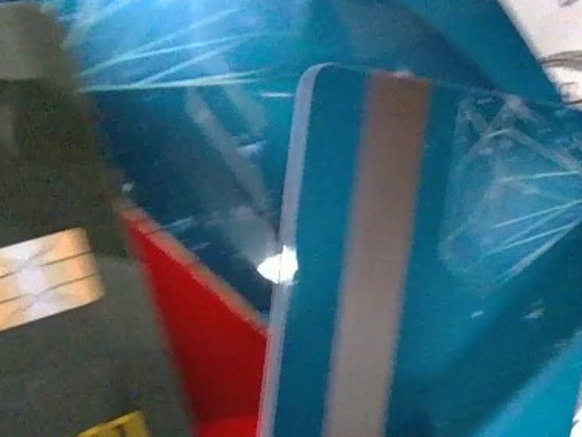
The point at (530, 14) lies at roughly 9.2 cm from the camera.
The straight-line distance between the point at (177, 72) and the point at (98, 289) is 2.6 cm.
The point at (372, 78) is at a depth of 8.5 cm.
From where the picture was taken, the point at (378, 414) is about 9.4 cm away.
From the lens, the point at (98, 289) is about 8.0 cm away.
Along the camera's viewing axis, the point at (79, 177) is 7.7 cm out.
